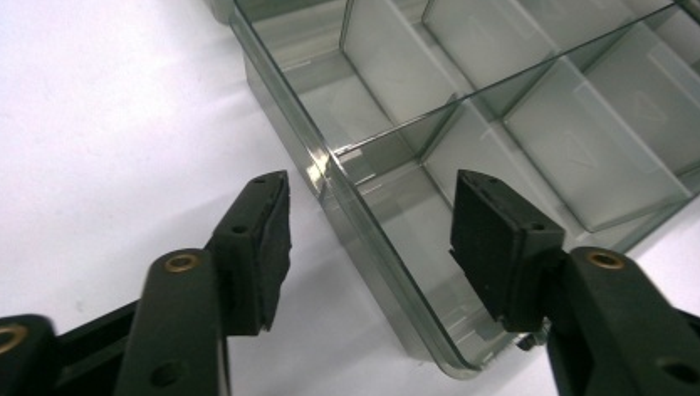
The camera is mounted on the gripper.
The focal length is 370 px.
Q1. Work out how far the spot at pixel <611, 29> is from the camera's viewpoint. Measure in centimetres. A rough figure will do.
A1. 15 centimetres

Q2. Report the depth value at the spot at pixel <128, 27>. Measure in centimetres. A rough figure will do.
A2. 15 centimetres

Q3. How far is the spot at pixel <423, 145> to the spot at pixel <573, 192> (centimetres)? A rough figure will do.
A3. 7 centimetres

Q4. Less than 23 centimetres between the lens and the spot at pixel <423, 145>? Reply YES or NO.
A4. YES

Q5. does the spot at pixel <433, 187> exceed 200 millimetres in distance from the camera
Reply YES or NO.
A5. NO

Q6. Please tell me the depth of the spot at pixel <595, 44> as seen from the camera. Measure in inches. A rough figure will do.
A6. 6 inches

